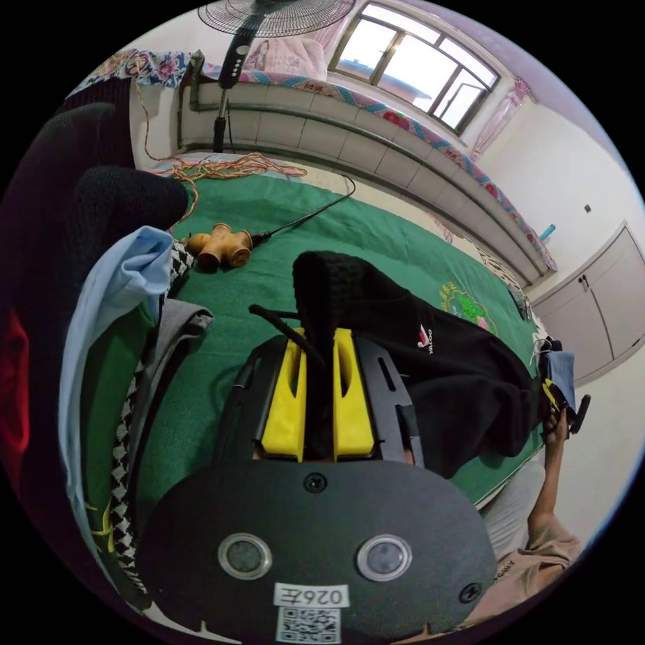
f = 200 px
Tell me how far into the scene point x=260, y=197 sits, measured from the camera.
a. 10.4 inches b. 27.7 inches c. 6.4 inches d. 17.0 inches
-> d
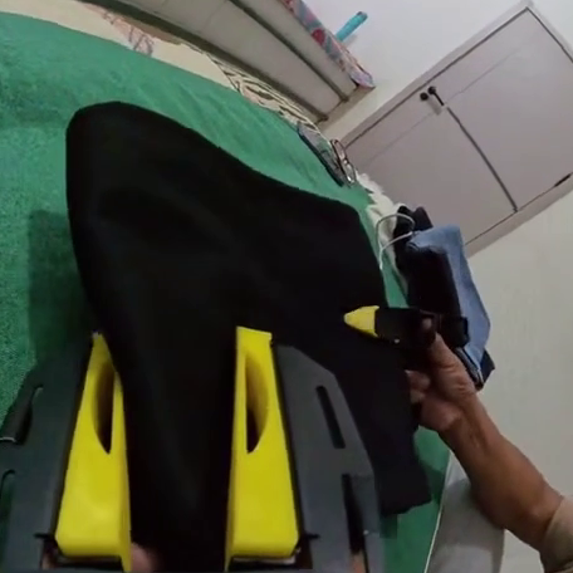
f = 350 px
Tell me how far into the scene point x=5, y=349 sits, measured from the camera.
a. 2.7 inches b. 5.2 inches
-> b
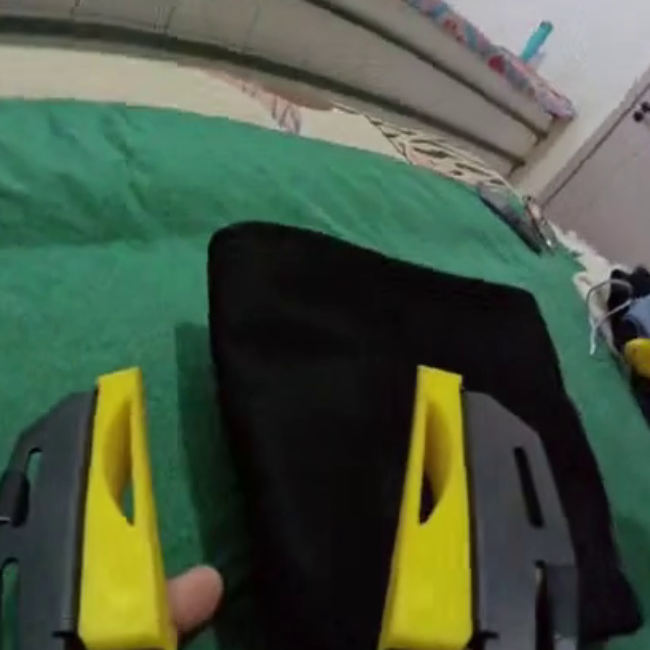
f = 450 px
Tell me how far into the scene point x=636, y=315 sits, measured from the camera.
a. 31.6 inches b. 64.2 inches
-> a
